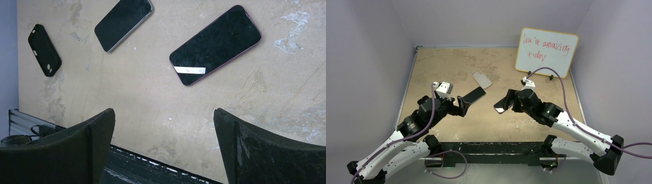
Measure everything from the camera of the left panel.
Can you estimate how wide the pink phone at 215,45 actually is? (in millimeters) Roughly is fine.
about 69 mm

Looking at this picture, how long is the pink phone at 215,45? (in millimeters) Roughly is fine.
about 144 mm

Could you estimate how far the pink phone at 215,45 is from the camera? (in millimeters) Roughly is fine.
about 274 mm

